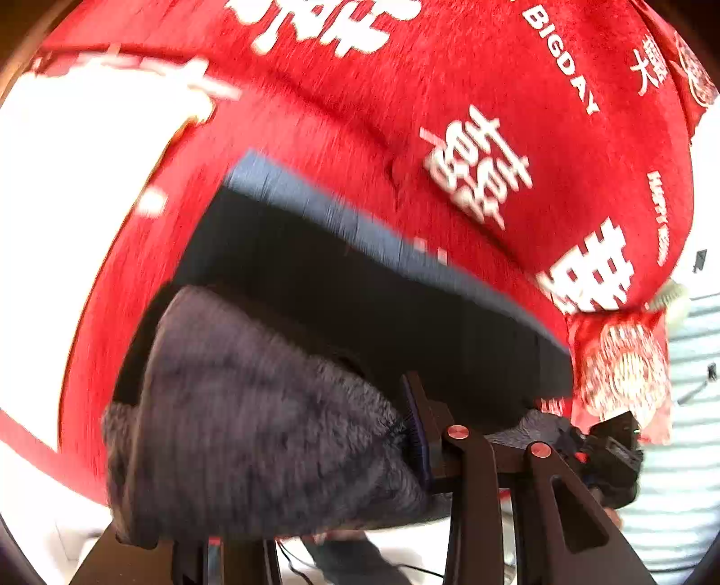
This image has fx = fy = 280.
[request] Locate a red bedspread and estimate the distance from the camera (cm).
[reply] (450, 90), 24.0 centimeters
